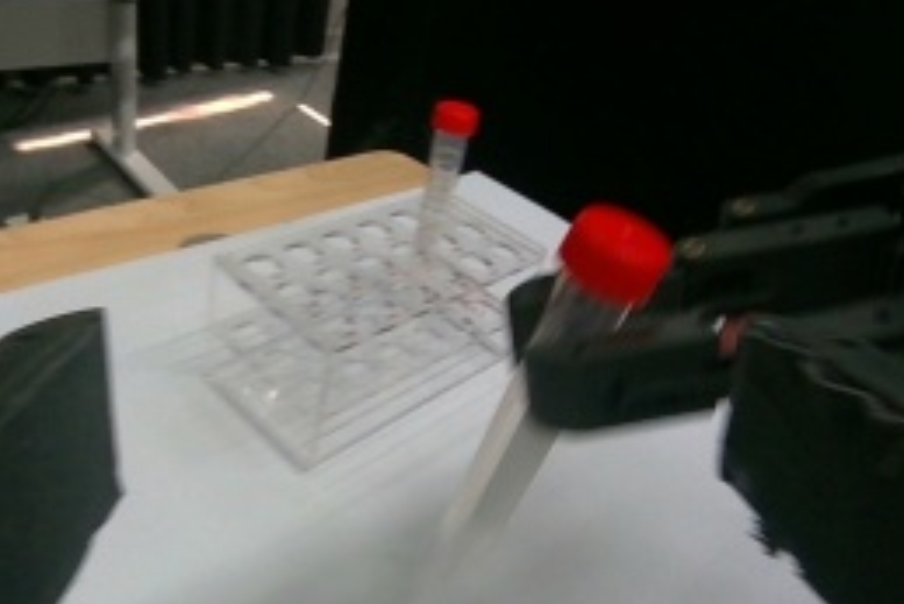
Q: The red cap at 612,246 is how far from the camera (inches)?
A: Around 6 in.
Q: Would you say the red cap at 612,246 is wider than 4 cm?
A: no
